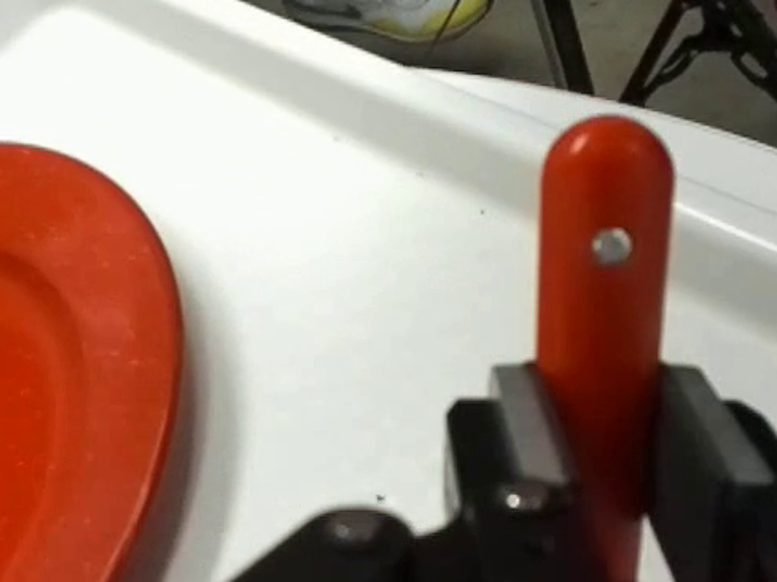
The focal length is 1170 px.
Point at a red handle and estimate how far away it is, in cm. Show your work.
Location: (607, 175)
Opposite edges: (538, 348), (658, 352)
Size in pixels = √((658 - 538)² + (352 - 348)²) = 120 px
Actual size ≈ 1.6 cm
Distance from the camera = focal length × actual size / size in pixels = 1170 × 1.6 / 120 = 15.6 cm
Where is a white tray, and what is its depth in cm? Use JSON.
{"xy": [331, 178], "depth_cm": 36.3}
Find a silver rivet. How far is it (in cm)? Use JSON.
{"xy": [613, 242], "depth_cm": 14.9}
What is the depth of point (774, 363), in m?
0.277
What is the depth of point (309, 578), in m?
0.112
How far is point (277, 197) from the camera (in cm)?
36.7
